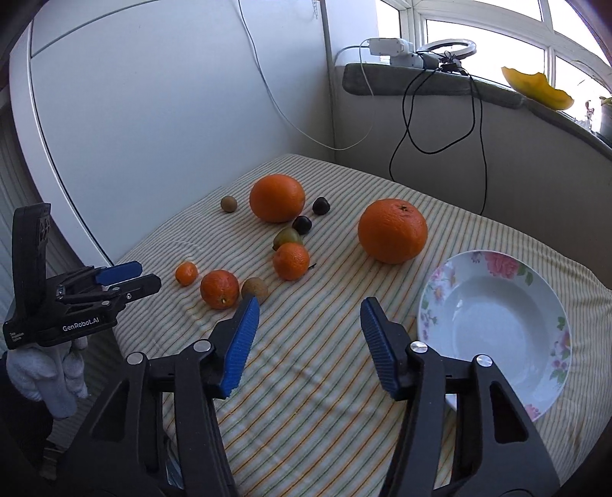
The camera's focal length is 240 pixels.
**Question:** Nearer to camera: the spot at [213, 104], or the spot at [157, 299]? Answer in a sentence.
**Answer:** Of the spot at [213, 104] and the spot at [157, 299], the shallower in depth is the spot at [157, 299].

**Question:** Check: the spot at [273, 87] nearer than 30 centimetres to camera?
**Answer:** no

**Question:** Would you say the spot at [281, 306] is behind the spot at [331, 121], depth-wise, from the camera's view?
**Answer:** no

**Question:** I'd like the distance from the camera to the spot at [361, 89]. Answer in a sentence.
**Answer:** The spot at [361, 89] has a depth from the camera of 46.2 centimetres.

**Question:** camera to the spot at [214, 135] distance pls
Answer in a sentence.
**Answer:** The spot at [214, 135] has a depth from the camera of 37.1 centimetres.

